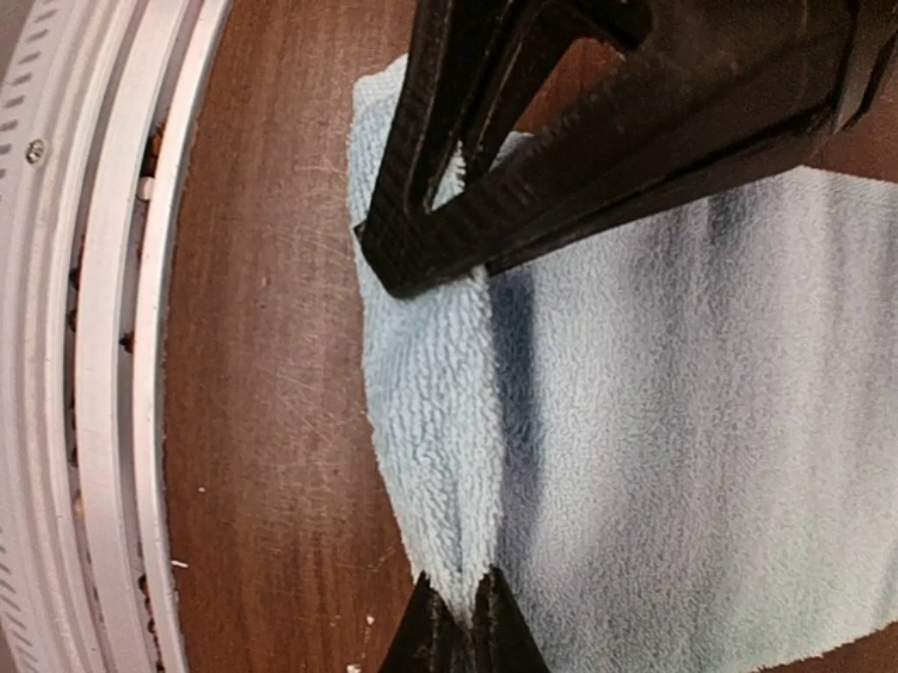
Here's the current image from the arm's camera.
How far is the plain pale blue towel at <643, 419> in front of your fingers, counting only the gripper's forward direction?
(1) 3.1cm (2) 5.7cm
1
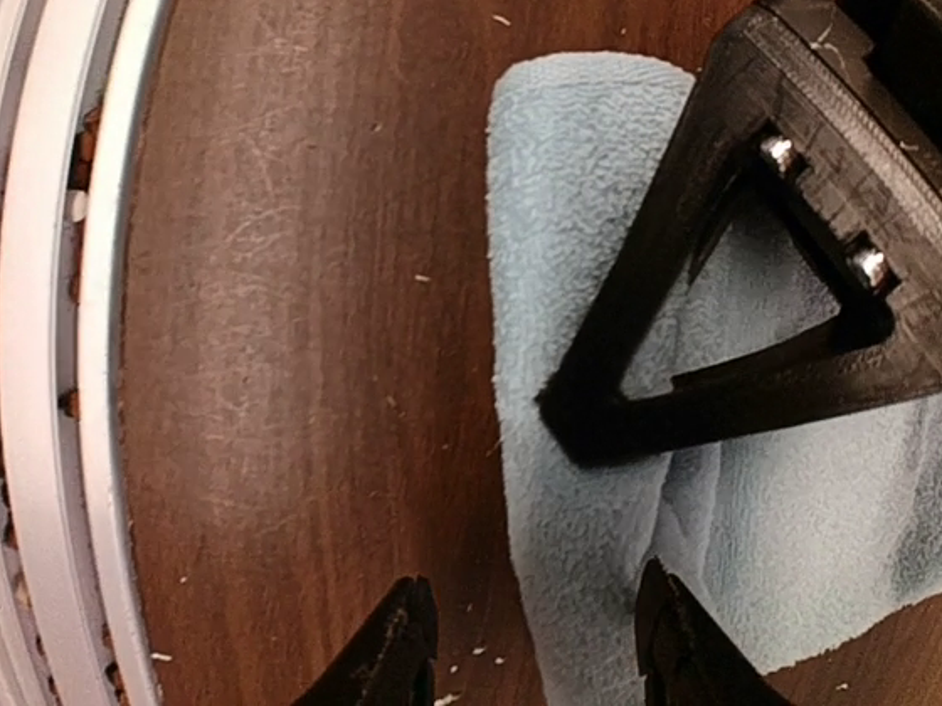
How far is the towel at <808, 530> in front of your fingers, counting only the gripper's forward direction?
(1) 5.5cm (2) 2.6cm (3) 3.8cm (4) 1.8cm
3
